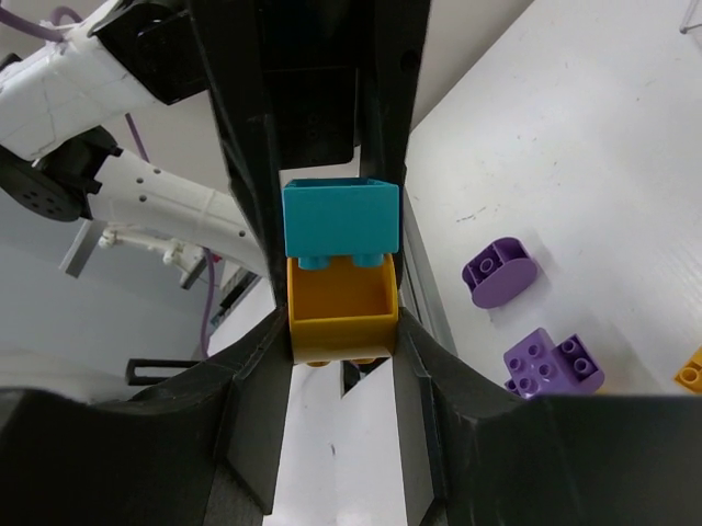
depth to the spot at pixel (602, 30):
17.9 inches
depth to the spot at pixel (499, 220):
17.7 inches
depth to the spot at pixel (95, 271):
96.8 inches
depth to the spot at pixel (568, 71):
18.5 inches
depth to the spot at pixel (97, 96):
11.8 inches
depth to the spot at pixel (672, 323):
10.9 inches
